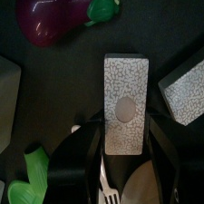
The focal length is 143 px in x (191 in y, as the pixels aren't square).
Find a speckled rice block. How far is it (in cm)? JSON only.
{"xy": [123, 103], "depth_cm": 12.3}
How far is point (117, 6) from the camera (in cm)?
12.2
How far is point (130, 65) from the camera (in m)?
0.115
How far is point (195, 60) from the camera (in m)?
0.131
